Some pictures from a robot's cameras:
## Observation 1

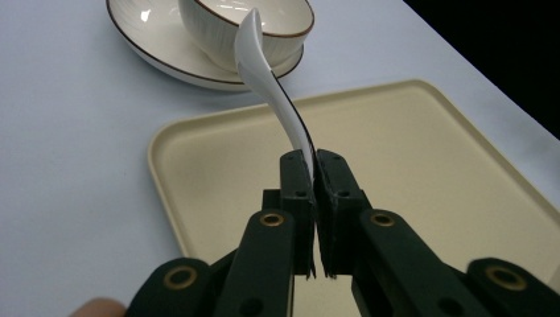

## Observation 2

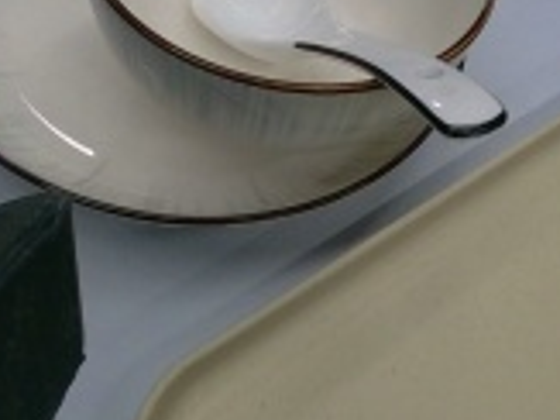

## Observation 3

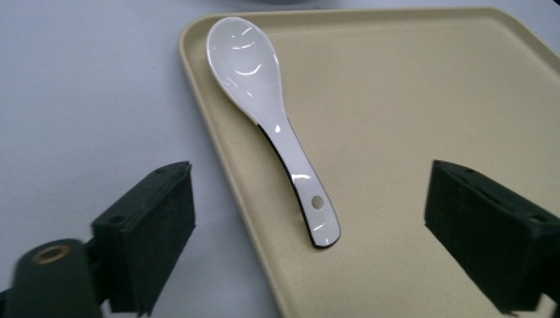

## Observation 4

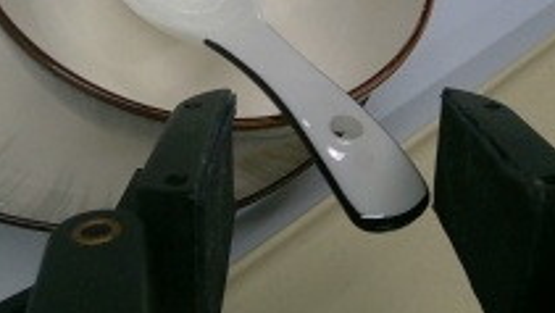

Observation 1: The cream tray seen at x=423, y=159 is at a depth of 30.3 centimetres.
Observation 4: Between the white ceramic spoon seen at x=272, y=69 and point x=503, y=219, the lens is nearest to point x=503, y=219.
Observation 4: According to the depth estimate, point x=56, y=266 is 6.4 centimetres from the camera.
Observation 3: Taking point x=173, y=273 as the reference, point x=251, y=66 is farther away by 5.4 centimetres.
